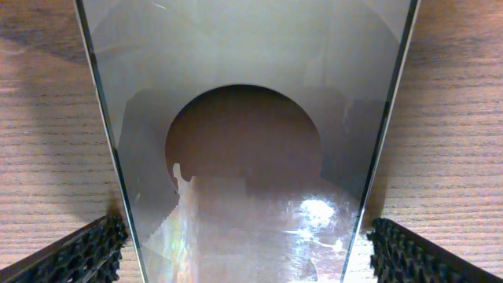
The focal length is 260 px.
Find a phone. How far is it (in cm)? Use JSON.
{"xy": [247, 85], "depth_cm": 6.9}
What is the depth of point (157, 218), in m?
0.09
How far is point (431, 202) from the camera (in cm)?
9.5
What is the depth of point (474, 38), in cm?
7.0
